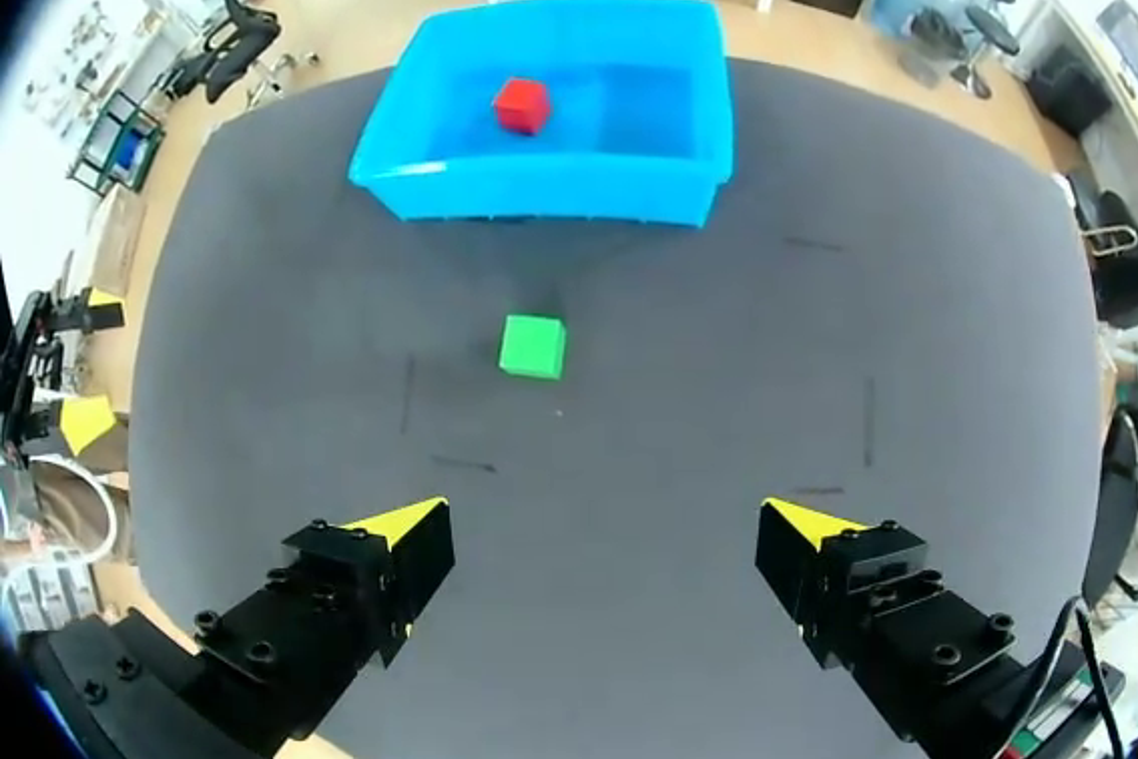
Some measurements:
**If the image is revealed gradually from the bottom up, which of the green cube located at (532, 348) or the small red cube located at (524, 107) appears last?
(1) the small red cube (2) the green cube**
(1) the small red cube

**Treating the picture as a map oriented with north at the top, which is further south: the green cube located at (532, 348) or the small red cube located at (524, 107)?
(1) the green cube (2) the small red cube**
(1) the green cube

